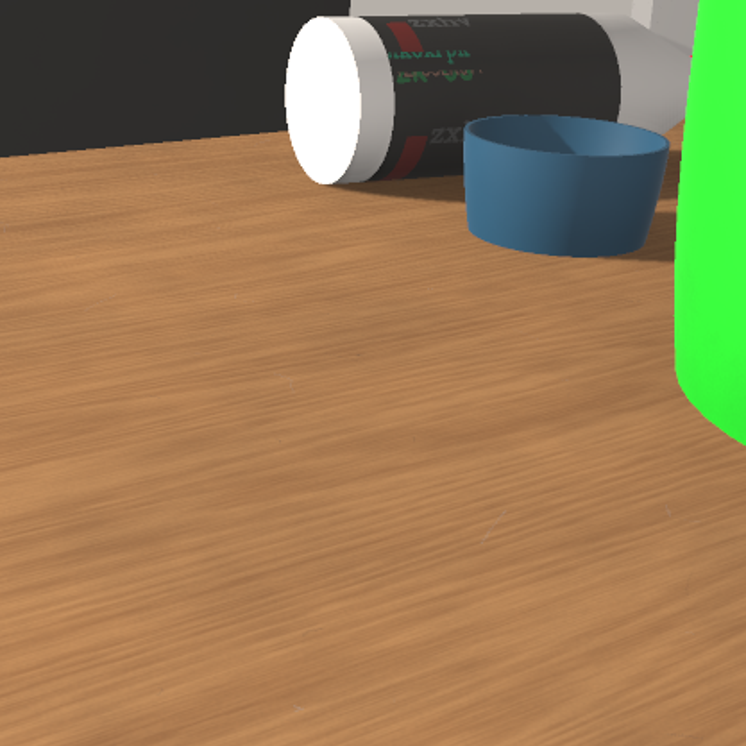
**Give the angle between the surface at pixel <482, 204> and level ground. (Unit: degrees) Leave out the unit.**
82

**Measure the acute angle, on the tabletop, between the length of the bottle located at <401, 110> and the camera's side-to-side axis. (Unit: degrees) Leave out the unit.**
29

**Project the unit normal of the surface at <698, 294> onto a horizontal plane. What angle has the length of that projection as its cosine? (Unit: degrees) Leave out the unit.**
5

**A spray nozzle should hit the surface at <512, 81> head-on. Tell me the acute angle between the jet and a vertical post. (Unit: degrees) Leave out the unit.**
70

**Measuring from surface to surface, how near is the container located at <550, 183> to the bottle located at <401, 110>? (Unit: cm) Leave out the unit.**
3

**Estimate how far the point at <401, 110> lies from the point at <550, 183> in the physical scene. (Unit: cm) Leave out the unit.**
9

